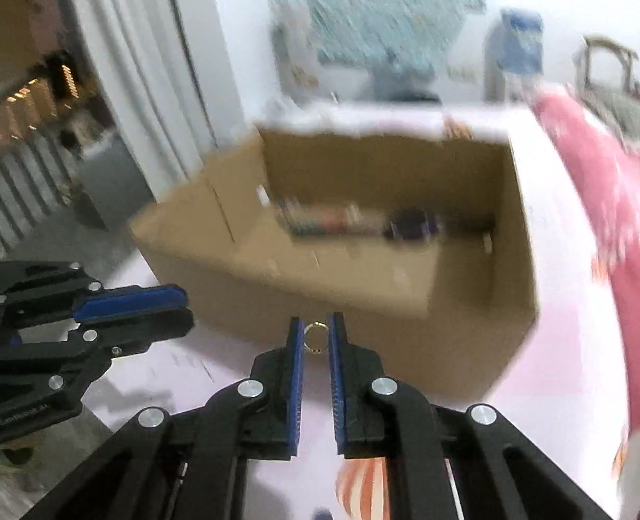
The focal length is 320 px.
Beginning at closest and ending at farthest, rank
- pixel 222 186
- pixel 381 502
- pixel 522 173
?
pixel 381 502, pixel 222 186, pixel 522 173

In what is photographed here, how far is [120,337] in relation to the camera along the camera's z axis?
119mm

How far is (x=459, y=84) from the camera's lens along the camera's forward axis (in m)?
1.630

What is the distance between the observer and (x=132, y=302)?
0.449 ft

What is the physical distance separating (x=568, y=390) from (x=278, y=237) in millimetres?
336

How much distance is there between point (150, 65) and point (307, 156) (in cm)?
133.2

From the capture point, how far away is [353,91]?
6.183ft

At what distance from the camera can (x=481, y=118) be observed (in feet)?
1.820

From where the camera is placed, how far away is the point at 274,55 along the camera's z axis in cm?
177.9

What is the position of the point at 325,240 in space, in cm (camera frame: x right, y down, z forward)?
(0.6, -2.2, 36.1)

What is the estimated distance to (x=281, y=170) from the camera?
0.397 metres

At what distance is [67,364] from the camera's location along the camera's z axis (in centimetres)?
9.7

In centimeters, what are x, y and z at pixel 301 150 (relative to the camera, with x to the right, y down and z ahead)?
(-2.2, -12.9, 36.6)

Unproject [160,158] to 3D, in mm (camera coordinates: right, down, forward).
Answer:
(-771, -486, 1378)

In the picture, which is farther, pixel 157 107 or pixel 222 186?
pixel 157 107

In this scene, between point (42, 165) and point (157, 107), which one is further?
point (42, 165)

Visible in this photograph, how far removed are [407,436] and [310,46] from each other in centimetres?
203.8

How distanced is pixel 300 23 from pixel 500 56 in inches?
46.68

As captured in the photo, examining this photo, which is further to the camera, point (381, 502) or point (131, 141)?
point (131, 141)

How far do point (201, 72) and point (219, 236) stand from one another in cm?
166.5

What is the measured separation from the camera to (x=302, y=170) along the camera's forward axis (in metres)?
0.384

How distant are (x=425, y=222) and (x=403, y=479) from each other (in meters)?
0.315

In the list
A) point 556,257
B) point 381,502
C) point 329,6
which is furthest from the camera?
point 329,6
